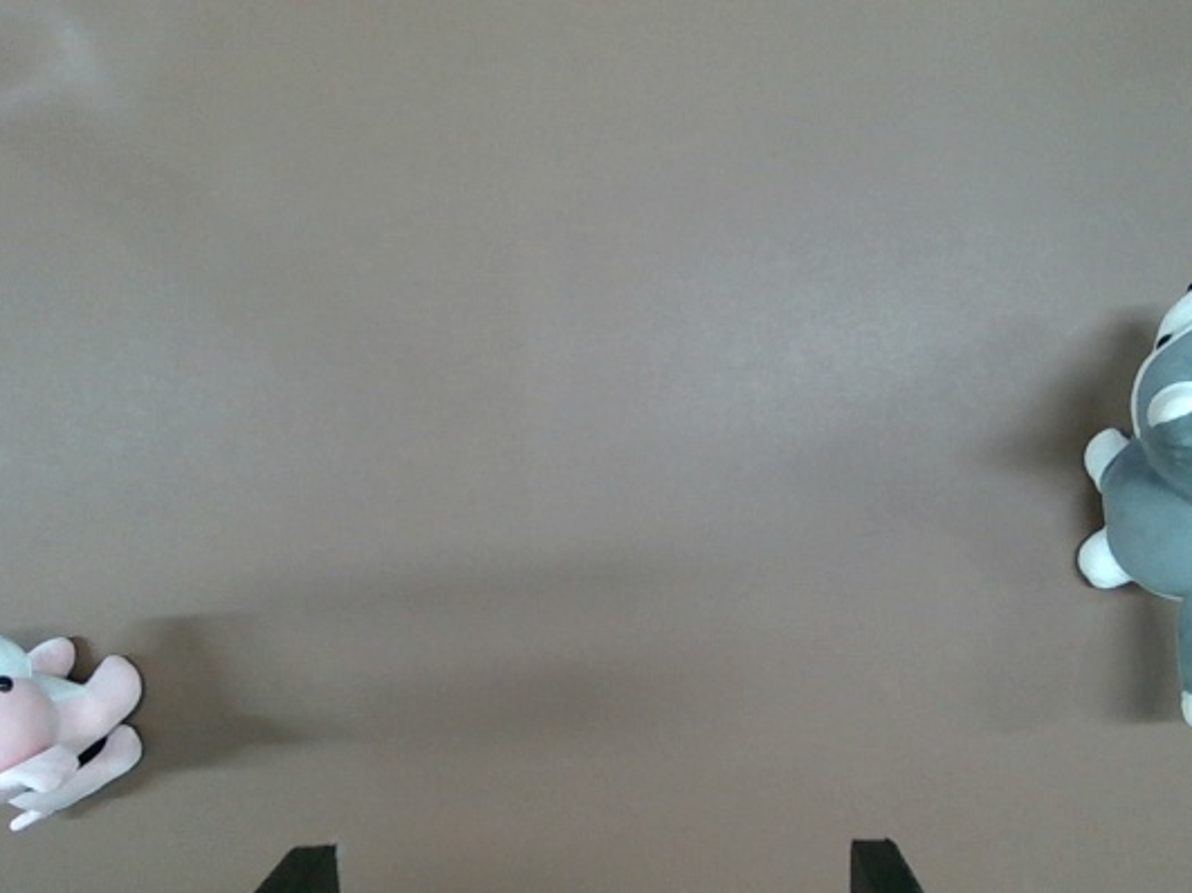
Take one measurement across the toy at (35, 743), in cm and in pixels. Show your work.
True size ≈ 12.9 cm
Endpoints: (35, 649), (35, 822)
Apparent size = 822 - 649 = 173 px
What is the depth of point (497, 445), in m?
0.63
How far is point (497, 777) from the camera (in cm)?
66.2
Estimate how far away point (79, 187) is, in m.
0.63
